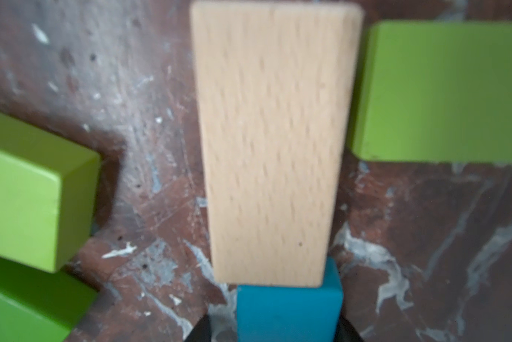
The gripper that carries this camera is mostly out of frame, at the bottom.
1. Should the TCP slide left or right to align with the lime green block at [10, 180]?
Left.
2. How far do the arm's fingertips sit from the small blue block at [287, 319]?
Around 2.7 centimeters.
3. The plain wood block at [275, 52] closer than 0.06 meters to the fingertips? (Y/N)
N.
